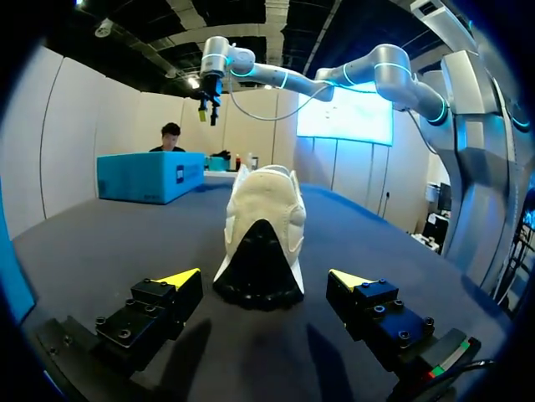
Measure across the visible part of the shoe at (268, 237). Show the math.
Actual size ≈ 6.9 cm
Edges: (225, 236), (303, 238)
Size in pixels = √((303 − 225)² + (238 − 236)²) = 78 px
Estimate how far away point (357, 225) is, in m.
0.39
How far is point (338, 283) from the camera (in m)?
0.09
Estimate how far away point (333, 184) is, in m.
2.20
